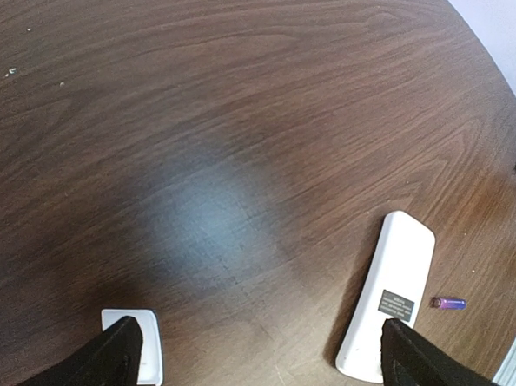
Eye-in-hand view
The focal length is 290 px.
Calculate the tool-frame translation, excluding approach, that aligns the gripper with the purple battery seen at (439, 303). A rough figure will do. Move 16 centimeters right and 10 centimeters down.
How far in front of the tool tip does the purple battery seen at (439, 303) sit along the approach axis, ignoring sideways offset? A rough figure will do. 9 centimeters from the fingertips.
